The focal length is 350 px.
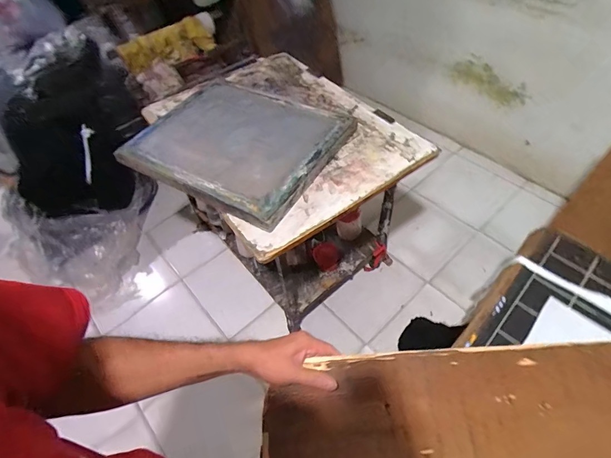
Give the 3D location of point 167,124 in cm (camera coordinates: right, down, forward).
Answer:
(-43.2, -32.9, 110.2)

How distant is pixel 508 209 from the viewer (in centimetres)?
177.2

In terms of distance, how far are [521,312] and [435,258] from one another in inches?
30.69

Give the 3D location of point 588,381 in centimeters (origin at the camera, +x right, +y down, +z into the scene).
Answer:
(43.4, 23.4, 53.9)

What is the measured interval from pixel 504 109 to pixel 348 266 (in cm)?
120.9

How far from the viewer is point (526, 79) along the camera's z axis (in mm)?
1679

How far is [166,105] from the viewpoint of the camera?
1.253 m

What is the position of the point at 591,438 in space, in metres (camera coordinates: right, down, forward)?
(0.414, 0.304, 0.508)

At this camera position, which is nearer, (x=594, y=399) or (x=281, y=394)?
(x=281, y=394)

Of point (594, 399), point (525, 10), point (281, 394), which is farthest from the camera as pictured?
point (525, 10)

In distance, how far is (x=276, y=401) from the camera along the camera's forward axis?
46.8cm

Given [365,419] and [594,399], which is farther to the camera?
[594,399]

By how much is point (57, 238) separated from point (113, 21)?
1.202 m

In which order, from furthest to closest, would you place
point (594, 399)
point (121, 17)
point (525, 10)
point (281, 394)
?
point (121, 17) > point (525, 10) > point (594, 399) > point (281, 394)

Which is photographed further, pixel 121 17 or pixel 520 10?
pixel 121 17

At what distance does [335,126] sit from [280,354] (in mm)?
731

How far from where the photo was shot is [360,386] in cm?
49.1

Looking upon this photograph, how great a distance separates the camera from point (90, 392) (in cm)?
39.9

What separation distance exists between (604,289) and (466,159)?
1.199m

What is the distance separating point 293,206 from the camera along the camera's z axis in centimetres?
89.2

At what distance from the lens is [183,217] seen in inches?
76.61

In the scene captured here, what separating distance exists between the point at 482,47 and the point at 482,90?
0.210 meters

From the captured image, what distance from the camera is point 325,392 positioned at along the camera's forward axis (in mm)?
476
